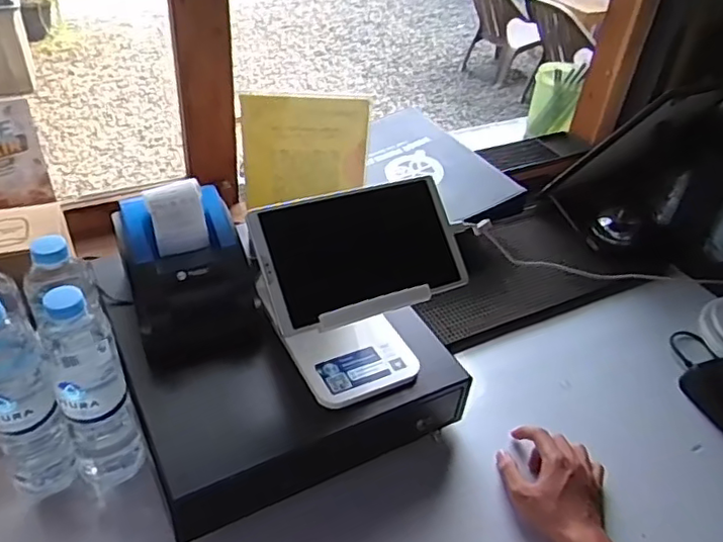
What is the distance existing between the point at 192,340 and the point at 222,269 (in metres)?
0.082

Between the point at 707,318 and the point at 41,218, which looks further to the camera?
the point at 707,318

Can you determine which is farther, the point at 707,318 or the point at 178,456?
the point at 707,318

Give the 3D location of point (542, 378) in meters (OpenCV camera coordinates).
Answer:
(0.260, 0.155, 0.878)

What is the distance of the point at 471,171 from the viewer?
1011mm

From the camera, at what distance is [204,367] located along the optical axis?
2.131 feet

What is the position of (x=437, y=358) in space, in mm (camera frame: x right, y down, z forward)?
(85, 99, 688)

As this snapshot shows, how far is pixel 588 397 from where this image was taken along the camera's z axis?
84.7cm

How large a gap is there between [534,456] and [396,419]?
16.9 cm

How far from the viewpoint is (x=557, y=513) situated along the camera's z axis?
24.14 inches

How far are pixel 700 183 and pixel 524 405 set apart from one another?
44.6 cm

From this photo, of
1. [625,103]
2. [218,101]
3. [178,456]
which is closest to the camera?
[178,456]

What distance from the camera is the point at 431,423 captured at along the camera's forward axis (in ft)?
2.228

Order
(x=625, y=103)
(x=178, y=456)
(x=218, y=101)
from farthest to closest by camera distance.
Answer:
(x=625, y=103) > (x=218, y=101) > (x=178, y=456)

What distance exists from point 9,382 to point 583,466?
1.897 feet

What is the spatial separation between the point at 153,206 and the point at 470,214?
1.764 ft

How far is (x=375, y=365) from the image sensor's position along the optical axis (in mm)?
661

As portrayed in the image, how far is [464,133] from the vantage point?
4.457ft

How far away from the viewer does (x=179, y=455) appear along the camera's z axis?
63.3cm

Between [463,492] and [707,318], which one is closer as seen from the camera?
[463,492]

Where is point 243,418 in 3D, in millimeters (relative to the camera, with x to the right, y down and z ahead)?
(-125, 156, 645)

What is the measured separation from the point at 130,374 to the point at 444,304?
19.60 inches

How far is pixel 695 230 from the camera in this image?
997 millimetres
